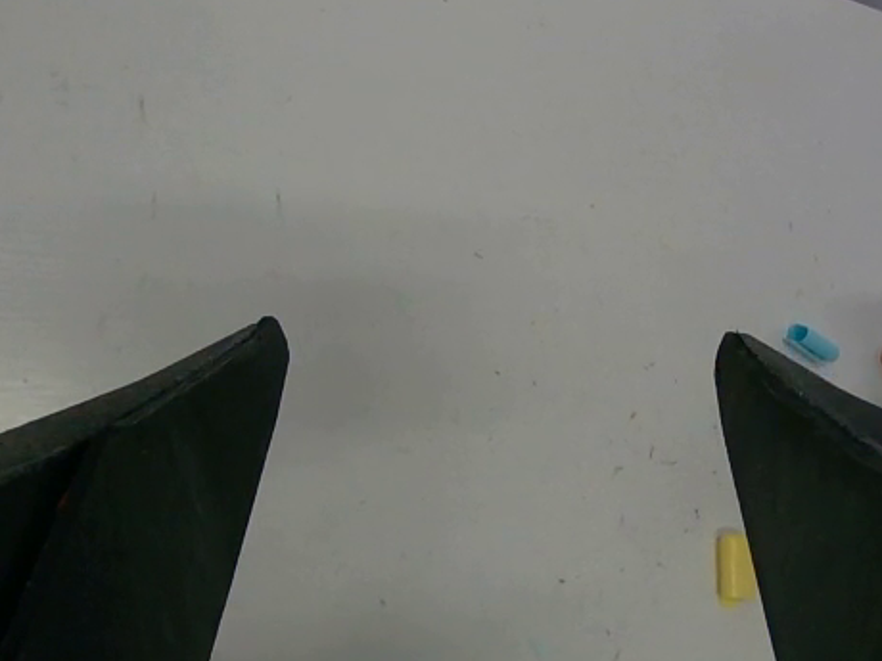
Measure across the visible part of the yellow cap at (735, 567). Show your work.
Actual size ~ 4.4 cm
Endpoints: (733, 531), (738, 601)
Size in the image = sqrt((738 - 733)**2 + (601 - 531)**2) = 70 px
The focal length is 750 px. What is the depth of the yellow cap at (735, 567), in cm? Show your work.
Depth = focal length * actual size / size in the image = 750 * 4.4 / 70 = 47.1 cm
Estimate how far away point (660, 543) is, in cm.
47.9
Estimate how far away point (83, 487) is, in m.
0.08
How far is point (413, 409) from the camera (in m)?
0.42
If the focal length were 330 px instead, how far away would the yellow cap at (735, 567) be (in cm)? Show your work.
Depth = focal length * actual size / size in the image = 330 * 4.4 / 70 = 20.7 cm
